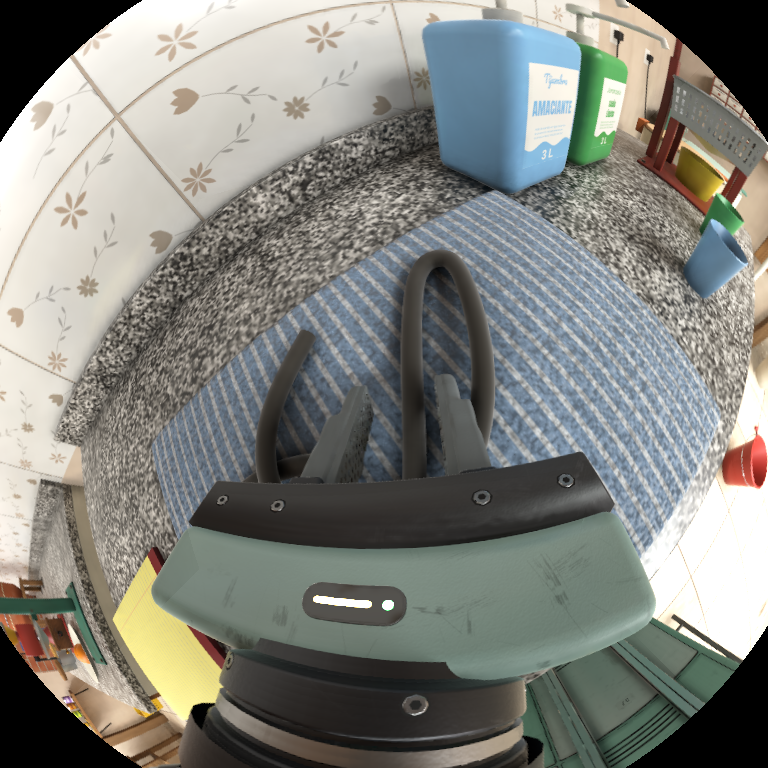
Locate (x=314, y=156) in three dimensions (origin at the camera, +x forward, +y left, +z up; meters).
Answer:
(0.267, 0.092, 0.302)

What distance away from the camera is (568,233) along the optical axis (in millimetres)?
221

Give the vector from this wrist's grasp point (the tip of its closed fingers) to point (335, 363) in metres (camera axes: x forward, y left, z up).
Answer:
(0.042, 0.046, 0.021)

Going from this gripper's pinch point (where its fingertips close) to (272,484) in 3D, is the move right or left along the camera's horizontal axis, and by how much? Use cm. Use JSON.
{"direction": "left", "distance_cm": 4.3}

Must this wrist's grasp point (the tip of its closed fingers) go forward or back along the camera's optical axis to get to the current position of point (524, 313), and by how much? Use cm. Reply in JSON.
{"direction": "forward", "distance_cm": 2.4}

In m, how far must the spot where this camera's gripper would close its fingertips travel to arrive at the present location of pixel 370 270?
0.12

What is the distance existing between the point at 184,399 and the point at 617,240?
0.54 metres

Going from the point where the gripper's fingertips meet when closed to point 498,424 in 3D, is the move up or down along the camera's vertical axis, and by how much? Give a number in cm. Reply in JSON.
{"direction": "down", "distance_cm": 1.8}

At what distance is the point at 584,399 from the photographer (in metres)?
0.15

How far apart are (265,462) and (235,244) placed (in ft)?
1.04

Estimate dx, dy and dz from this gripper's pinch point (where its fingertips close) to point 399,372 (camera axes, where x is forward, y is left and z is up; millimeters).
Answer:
(30, 0, 14)

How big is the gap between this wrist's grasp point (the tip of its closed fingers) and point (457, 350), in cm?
5.5

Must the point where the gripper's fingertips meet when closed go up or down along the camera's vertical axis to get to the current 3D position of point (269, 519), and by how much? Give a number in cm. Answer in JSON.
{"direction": "down", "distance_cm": 2.7}

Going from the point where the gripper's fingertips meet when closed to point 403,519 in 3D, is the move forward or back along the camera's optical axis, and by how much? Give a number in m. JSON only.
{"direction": "back", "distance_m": 0.099}

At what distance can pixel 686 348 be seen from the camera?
0.15 meters

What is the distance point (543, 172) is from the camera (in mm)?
227

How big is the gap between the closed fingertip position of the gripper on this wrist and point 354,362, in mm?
55

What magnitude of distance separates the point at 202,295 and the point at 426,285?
1.007 ft

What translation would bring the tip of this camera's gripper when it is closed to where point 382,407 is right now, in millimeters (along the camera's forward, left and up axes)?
(24, 12, -9)

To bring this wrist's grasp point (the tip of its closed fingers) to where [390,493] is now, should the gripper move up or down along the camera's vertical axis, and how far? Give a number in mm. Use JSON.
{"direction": "down", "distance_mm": 19}
